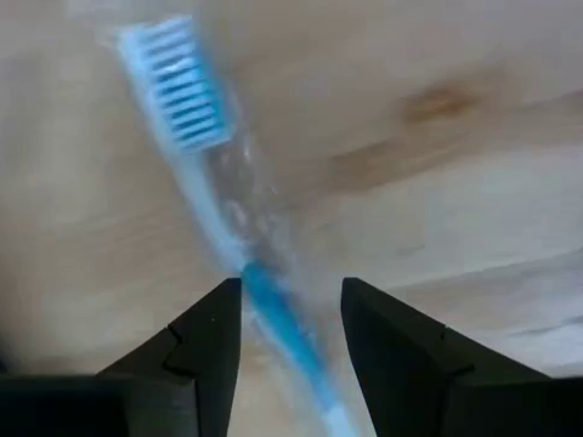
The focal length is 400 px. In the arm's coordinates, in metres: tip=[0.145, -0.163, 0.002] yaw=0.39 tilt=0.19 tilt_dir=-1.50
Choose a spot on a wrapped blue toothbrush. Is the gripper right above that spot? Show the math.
Wrapped blue toothbrush: pixel (225, 208)
Where the gripper would land: (288, 255)
Offset right in the image ≈ -0.020 m
Offset up in the image ≈ 0.016 m
Image right, in the arm's axes = (cos(yaw), sin(yaw)) = (cos(0.39), sin(0.39)) = (0.925, 0.380)
Image up, in the arm's axes = (-sin(yaw), cos(yaw)) = (-0.380, 0.925)
Move = offset right × image right + offset up × image up = -0.020 × (0.925, 0.380) + 0.016 × (-0.380, 0.925) = (-0.025, 0.007) m
Goal = tip + move = (0.145, -0.163) + (-0.025, 0.007) = (0.120, -0.156) m
Length of the move = √((-0.025)² + 0.007²) = 0.026 m
Lined up (within 0.02 m)? 0.026 ≥ 0.02, so no
